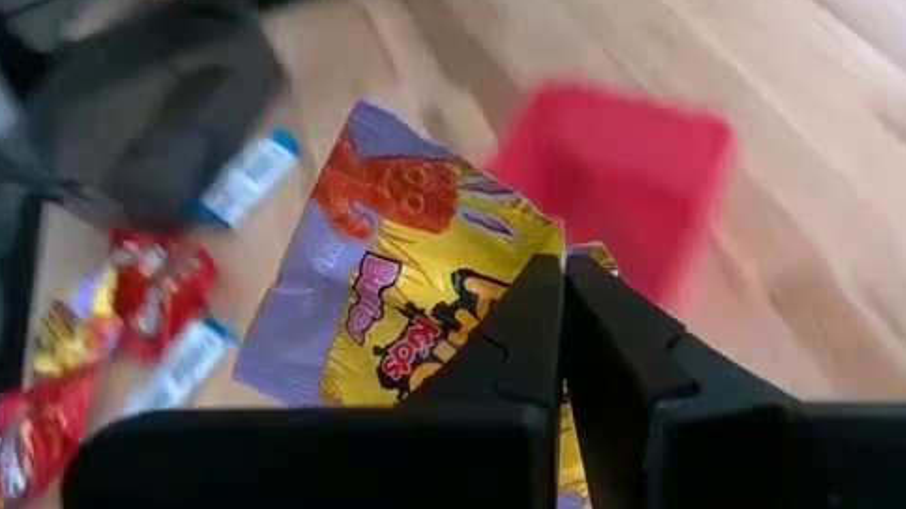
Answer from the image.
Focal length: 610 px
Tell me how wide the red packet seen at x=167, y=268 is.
~6.4cm

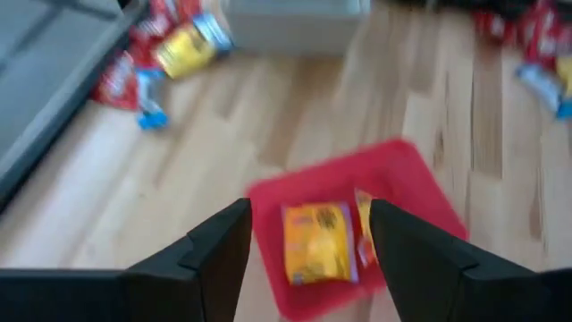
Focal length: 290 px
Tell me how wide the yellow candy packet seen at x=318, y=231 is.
~7.3cm

